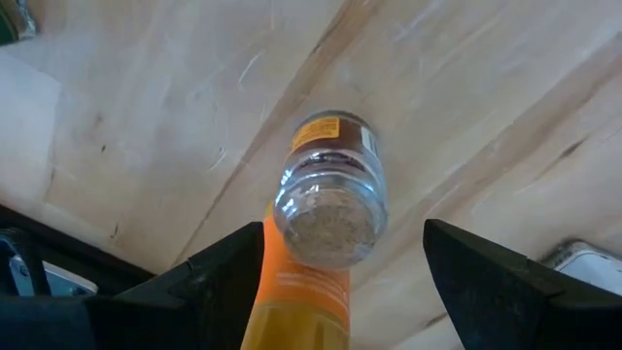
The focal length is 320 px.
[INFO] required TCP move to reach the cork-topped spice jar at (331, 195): 0.2 in left, 0.6 in up, 0.1 in back
